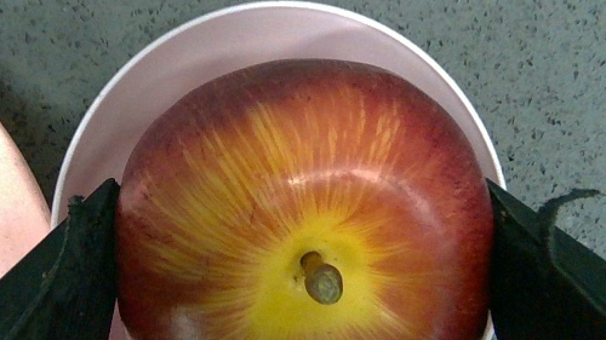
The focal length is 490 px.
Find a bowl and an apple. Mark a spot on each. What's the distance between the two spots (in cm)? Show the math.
Bowl: pixel (97, 151), depth ≈ 12.2 cm
Apple: pixel (304, 214), depth ≈ 7.7 cm
Gap across the image ≈ 4.8 cm
Depth gap = 12.2 - 7.7 = 4.5 cm
Total distance = √(gap across the image² + depth gap²) = √(4.8² + 4.5²) = 6.6 cm
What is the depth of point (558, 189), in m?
0.18
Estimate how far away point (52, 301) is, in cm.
6.6
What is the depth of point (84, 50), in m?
0.16
